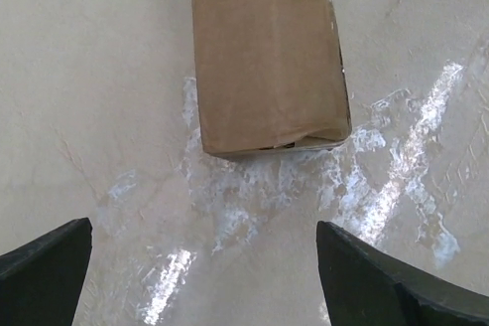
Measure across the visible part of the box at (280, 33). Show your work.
Actual span ≈ 6.6 cm
Endpoints: (195, 41), (336, 29)
Span in the image = sqrt((336 - 195)^2 + (41 - 29)^2) = 142 px
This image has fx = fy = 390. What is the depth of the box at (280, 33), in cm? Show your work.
Depth = focal length * actual span / span in the image = 390 * 6.6 / 142 = 18.1 cm
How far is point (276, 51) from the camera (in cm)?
17.2
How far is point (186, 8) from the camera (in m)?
0.261
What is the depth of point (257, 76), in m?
0.175
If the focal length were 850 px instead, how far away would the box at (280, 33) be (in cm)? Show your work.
Depth = focal length * actual span / span in the image = 850 * 6.6 / 142 = 39.5 cm
